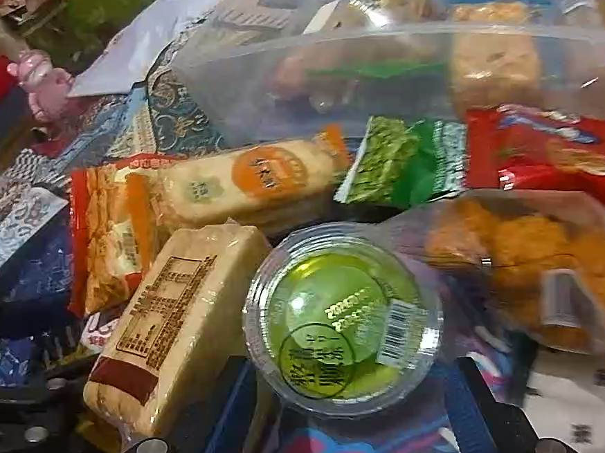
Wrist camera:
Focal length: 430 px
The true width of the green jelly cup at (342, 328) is 5.5 cm.
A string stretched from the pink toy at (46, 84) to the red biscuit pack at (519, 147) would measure 106.9 cm.
